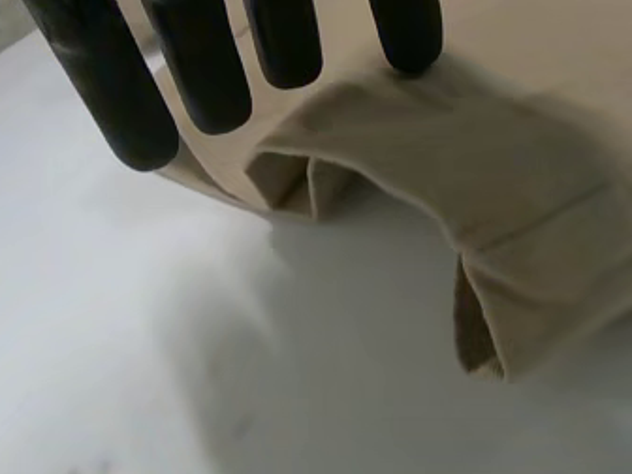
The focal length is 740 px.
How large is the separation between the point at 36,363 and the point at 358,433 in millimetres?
125

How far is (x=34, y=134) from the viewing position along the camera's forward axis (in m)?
0.415

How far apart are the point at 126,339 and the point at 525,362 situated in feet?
0.416

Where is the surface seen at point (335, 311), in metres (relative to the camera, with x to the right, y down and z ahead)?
(0.005, 0.019, 0.187)

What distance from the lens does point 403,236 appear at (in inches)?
7.65

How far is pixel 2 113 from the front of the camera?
0.483 m

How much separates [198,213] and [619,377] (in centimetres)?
16.1

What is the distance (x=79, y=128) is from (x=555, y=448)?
0.317 metres

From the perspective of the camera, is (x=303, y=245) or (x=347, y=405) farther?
(x=303, y=245)

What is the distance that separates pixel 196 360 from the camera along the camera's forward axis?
19.9 centimetres

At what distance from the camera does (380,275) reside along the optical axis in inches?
7.41

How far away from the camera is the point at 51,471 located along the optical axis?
0.636 feet

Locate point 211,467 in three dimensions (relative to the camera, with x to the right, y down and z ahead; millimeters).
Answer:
(-23, 52, 168)

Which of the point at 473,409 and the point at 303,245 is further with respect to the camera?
the point at 303,245

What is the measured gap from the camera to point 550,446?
0.131 metres

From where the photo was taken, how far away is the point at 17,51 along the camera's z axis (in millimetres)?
616

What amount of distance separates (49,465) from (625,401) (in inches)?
5.68

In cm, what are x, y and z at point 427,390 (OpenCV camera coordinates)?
(2.4, 3.2, 15.4)

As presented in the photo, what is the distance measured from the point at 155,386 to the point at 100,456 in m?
0.022

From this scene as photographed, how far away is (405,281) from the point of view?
0.182m
